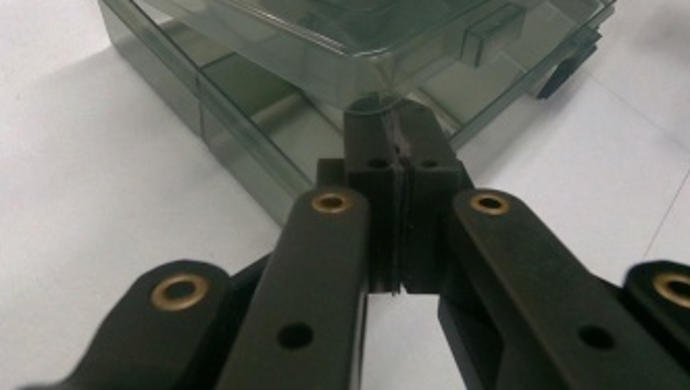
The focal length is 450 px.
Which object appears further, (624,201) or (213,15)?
(624,201)

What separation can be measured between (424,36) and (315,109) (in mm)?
97

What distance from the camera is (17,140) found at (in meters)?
0.15

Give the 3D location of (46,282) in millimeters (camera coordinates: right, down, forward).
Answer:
(-86, 25, 133)

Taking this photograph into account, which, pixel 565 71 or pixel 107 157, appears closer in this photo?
pixel 107 157

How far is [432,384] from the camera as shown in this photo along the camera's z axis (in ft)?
0.47

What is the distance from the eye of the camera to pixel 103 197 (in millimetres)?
149

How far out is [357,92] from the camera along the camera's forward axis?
0.300 ft

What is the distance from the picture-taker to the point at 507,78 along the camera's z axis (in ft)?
0.55

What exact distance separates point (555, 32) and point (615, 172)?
0.07 m

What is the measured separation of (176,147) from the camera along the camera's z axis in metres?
0.17

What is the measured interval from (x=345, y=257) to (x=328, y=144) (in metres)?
0.12

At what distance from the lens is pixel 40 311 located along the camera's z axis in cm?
12.9

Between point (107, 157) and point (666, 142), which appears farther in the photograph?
point (666, 142)

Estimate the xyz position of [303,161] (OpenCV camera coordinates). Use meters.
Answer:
(-0.016, -0.013, 0.173)

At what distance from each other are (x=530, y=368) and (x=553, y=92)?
0.636 feet

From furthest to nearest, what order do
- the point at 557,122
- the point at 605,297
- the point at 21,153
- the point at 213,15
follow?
the point at 557,122
the point at 21,153
the point at 213,15
the point at 605,297

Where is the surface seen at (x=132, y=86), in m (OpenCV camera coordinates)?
(-0.082, -0.042, 0.173)

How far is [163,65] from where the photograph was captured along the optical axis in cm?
14.9

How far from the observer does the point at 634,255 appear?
0.616 ft

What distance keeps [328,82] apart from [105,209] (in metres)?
0.10

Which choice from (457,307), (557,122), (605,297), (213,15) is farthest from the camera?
(557,122)

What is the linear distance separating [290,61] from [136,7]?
0.07 m
